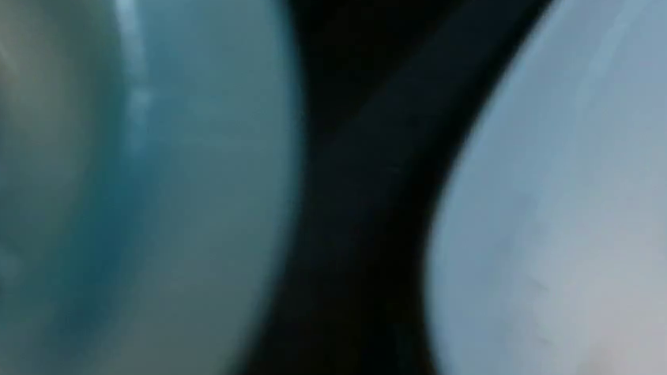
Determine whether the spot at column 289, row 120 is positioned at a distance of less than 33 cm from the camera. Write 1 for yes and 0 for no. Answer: 1
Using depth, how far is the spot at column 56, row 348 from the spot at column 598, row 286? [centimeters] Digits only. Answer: 11.1
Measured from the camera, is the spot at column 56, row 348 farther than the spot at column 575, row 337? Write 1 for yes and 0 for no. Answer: 0
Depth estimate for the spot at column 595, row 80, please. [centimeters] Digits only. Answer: 15.9
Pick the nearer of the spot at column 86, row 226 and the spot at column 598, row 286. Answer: spot at column 86, row 226
